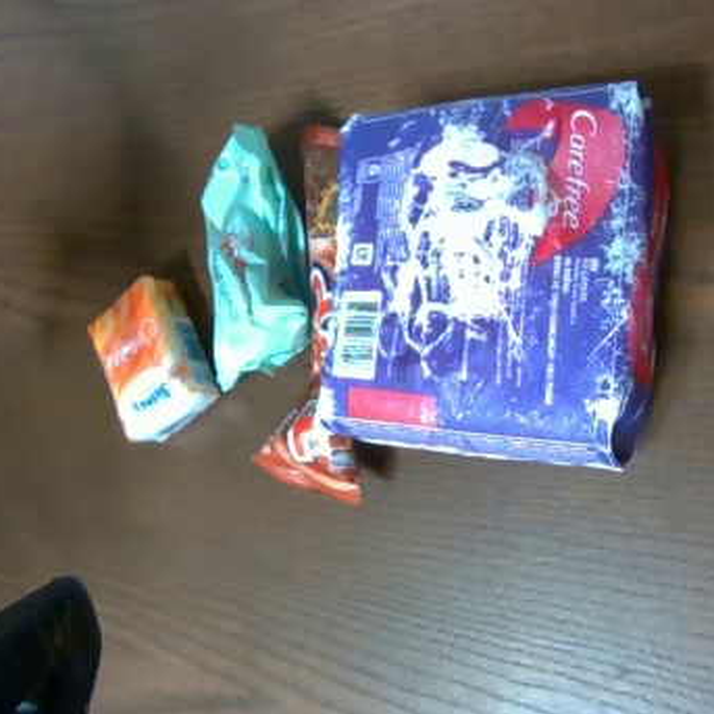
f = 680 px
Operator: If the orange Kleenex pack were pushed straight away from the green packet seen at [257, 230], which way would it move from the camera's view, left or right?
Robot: Left
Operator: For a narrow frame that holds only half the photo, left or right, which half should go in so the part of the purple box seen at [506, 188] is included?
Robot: Right
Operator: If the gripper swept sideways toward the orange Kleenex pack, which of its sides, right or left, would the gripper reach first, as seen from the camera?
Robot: Right
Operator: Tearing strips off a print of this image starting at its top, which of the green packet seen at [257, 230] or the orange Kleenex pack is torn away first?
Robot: The green packet
